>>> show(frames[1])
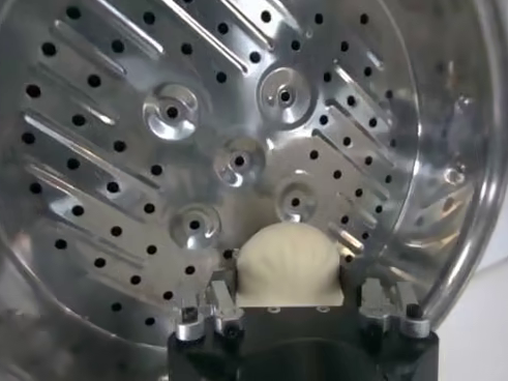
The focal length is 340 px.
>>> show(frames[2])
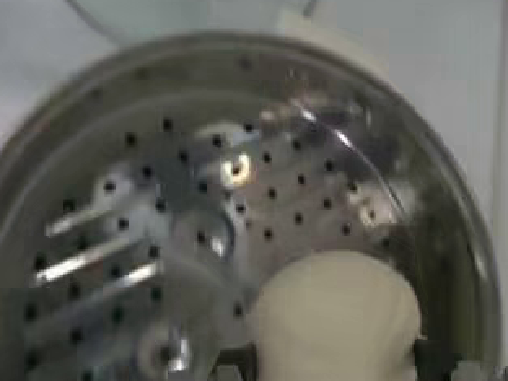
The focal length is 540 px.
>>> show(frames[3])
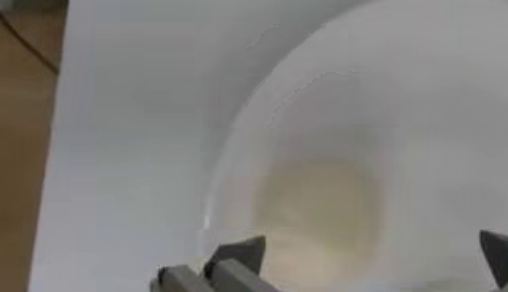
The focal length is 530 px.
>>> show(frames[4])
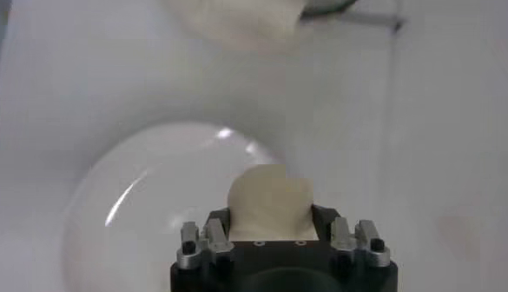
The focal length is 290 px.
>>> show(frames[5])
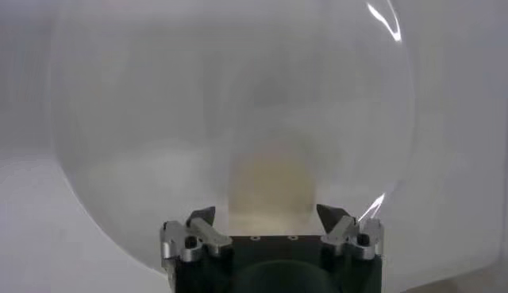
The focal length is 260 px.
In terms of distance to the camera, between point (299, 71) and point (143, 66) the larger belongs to point (299, 71).
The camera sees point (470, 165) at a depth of 31.5 centimeters.
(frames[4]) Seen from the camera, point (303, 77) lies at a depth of 48.0 centimeters.
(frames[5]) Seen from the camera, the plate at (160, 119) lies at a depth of 21.4 centimeters.
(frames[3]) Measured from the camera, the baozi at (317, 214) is 34.3 centimeters away.
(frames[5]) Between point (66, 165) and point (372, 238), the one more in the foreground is point (372, 238).
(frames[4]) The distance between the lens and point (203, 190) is 41.4 centimeters.
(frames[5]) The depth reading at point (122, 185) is 21.1 centimeters.
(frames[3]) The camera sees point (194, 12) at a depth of 33.5 centimeters.
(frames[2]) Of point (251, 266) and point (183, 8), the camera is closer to point (251, 266).
